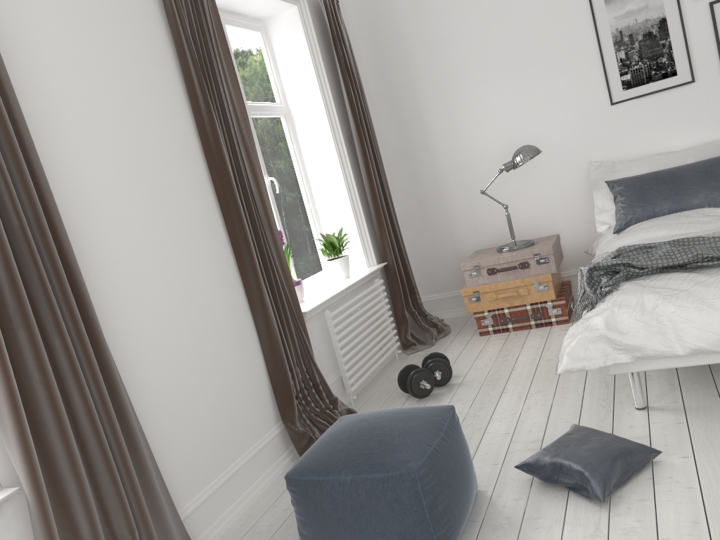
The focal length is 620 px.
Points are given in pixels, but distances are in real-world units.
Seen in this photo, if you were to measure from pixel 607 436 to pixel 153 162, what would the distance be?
2.18m

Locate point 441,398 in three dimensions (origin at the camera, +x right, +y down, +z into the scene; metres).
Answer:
(0.47, 0.73, 3.54)

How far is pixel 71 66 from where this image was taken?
7.96 feet

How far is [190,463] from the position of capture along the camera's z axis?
2.60 metres

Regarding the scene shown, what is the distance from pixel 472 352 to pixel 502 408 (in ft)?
3.45

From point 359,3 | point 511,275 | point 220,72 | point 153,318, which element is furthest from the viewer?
point 359,3

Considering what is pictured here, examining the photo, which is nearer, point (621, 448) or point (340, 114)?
point (621, 448)

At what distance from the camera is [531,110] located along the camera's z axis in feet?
15.5

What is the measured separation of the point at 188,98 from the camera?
9.99ft

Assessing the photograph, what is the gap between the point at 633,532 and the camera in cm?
197

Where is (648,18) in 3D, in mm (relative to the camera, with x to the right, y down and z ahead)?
(1993, -1735, 4305)

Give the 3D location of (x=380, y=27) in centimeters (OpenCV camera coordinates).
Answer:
(17, -196, 504)

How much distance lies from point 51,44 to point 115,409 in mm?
1389

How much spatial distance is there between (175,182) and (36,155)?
815mm

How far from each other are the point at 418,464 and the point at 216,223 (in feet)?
5.32

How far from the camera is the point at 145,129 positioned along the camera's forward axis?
273 centimetres

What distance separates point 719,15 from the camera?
13.6 ft

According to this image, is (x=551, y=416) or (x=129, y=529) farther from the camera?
(x=551, y=416)

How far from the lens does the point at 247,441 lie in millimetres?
2961

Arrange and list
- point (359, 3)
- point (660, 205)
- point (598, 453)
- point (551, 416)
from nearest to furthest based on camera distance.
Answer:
point (598, 453) < point (551, 416) < point (660, 205) < point (359, 3)

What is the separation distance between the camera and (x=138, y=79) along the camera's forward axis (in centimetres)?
275

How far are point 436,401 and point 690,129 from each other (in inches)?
106

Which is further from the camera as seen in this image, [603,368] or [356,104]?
[356,104]
